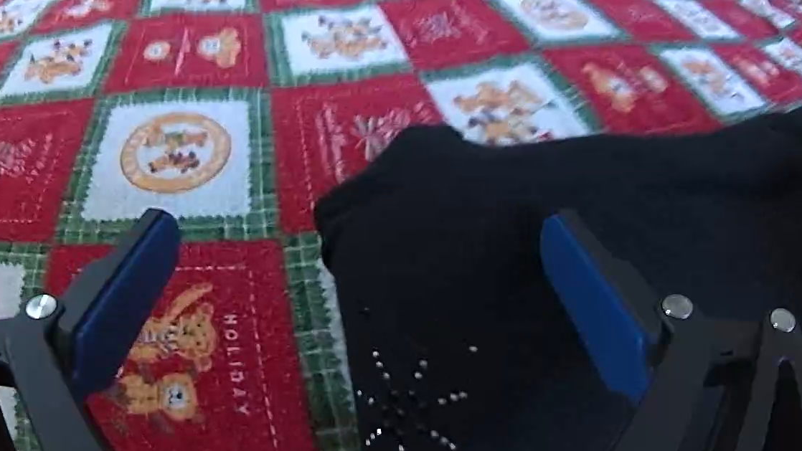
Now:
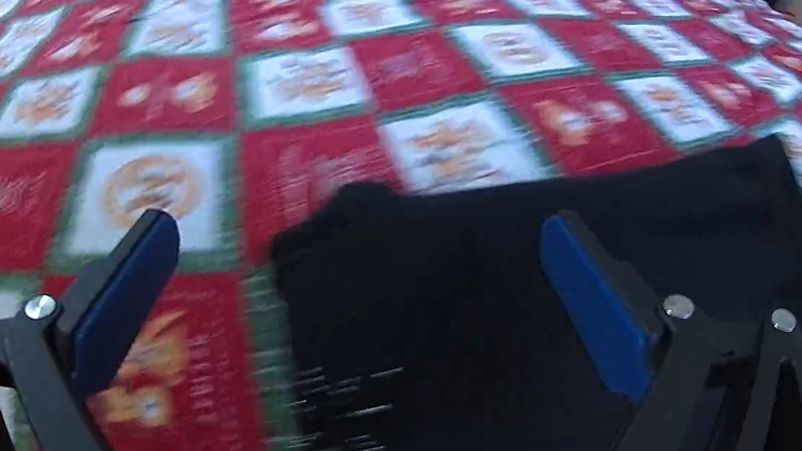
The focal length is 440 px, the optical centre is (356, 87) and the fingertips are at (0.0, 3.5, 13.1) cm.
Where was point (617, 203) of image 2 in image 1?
[672, 169]
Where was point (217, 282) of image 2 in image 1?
[250, 252]
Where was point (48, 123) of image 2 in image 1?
[61, 80]
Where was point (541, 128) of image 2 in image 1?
[586, 93]
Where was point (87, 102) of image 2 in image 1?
[104, 59]
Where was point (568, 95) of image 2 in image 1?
[610, 61]
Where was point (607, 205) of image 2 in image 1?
[665, 170]
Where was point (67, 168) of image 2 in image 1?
[81, 127]
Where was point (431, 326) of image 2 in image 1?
[503, 299]
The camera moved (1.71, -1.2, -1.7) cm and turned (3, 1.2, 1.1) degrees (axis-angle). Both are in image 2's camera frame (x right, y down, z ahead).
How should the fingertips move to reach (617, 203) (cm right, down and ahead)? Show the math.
In image 1: (672, 169)
Lens distortion: too large to triangulate
Depth by eye ~ 15.8 cm
Right of the camera ~ 11.0 cm
Down from the camera ~ 4.9 cm
Offset = (right, down, depth) - fingertips = (11.0, 4.9, 15.8) - (0.0, 3.5, 13.1) = (11.0, 1.4, 2.7) cm
Between the fingers? no
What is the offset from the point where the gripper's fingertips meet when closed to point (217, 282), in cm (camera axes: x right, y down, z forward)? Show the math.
In image 1: (250, 252)
Lens distortion: too large to triangulate
Depth by eye ~ 16.6 cm
Right of the camera ~ -5.9 cm
Down from the camera ~ 8.2 cm
Offset = (right, down, depth) - fingertips = (-5.9, 8.2, 16.6) - (0.0, 3.5, 13.1) = (-5.9, 4.7, 3.5) cm
Between the fingers? no
